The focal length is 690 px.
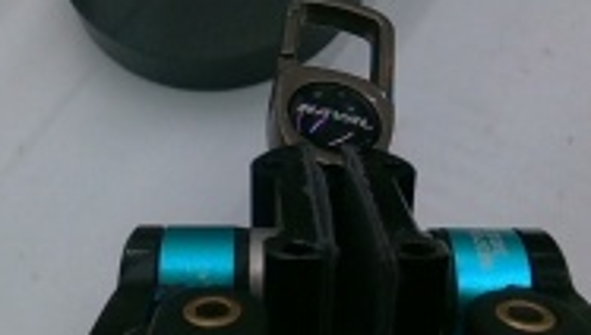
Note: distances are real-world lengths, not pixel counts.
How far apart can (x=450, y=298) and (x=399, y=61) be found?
251 millimetres

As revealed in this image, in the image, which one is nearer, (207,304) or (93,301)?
(207,304)

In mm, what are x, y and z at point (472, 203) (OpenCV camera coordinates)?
(75, 16, 298)

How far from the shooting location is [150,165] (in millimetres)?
308

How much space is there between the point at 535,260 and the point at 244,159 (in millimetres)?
229

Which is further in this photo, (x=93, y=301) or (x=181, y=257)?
(x=93, y=301)

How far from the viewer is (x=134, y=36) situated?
13.03 inches

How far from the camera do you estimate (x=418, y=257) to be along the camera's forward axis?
0.266ft

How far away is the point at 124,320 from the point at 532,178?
0.837ft

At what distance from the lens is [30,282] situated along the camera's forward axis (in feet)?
0.95

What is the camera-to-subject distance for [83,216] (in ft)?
0.98

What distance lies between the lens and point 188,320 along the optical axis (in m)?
0.07

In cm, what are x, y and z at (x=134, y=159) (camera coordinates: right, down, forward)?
(-7.4, -0.4, 30.9)

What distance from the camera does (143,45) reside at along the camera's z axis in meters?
0.33

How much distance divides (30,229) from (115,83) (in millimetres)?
79

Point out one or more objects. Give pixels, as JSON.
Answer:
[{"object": "key fob", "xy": [333, 109]}]

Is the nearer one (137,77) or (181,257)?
(181,257)

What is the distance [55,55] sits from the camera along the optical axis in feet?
1.09
